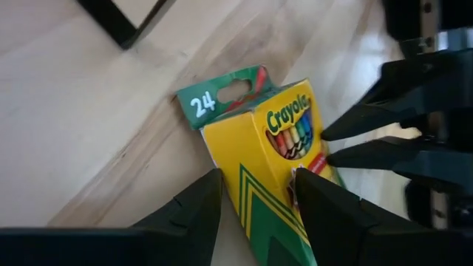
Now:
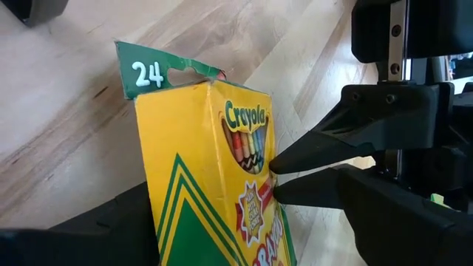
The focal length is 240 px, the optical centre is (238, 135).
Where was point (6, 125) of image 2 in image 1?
[116, 127]
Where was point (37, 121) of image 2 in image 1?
[134, 123]
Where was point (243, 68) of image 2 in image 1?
[281, 68]
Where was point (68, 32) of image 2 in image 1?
[149, 51]
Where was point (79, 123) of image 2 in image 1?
[161, 124]
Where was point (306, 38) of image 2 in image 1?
[334, 34]
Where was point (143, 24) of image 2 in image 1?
[200, 38]
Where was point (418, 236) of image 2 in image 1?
on the gripper
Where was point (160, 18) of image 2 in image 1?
[212, 31]
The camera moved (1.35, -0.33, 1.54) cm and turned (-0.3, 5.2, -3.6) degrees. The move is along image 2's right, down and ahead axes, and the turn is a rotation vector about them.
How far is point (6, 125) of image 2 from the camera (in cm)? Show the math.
Match in image 1: (116, 127)
Lens distortion: small
Without the rotation = (116, 127) rotated by (0.3, -5.2, 3.6) degrees = (88, 117)
Shift in x = 88 - 6 = 82 px
Pixels from centre = 88 - 238 = -150 px
Depth = (focal length * move right - pixels from centre * move ahead) / shift = (240 * 1.35 - (-150) * 1.54) / 82 = (324 - (-231)) / 82 = 555 / 82 = 6.8 cm
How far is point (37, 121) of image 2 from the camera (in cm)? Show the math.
Match in image 1: (134, 123)
Lens distortion: small
Without the rotation = (134, 123) rotated by (0.3, -5.2, 3.6) degrees = (108, 114)
Shift in x = 108 - 37 = 71 px
Pixels from centre = 108 - 238 = -130 px
Depth = (focal length * move right - pixels from centre * move ahead) / shift = (240 * 1.35 - (-130) * 1.54) / 71 = (324 - (-200.2)) / 71 = 524.2 / 71 = 7.4 cm
